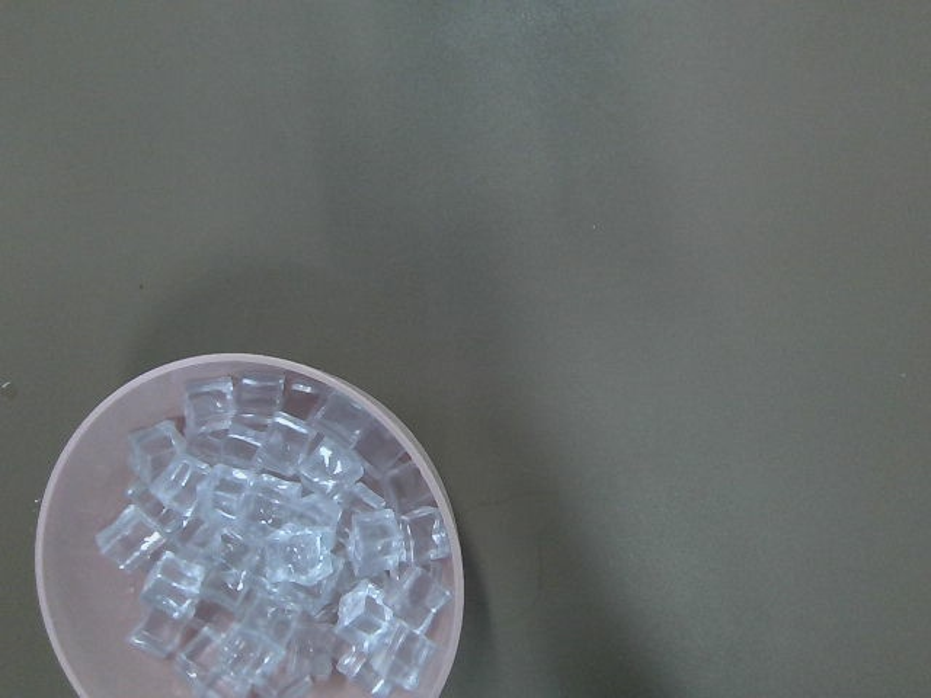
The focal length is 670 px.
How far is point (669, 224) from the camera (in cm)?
35.5
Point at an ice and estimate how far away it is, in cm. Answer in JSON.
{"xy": [131, 538], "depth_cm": 34.0}
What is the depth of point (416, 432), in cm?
38.0
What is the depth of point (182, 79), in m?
0.39
